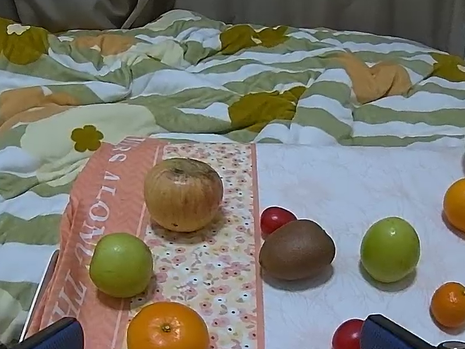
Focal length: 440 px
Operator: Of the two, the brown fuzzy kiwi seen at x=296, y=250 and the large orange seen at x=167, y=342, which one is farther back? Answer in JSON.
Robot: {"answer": "brown fuzzy kiwi"}
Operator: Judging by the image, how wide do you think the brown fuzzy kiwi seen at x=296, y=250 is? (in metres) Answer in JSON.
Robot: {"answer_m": 0.063}
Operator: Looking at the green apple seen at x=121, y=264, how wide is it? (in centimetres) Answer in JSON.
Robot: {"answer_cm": 5.1}
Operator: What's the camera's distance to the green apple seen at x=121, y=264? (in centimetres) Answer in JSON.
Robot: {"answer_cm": 32.9}
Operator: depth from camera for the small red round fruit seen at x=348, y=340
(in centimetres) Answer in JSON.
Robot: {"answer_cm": 29.8}
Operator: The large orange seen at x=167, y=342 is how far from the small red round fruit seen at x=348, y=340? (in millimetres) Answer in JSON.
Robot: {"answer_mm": 128}
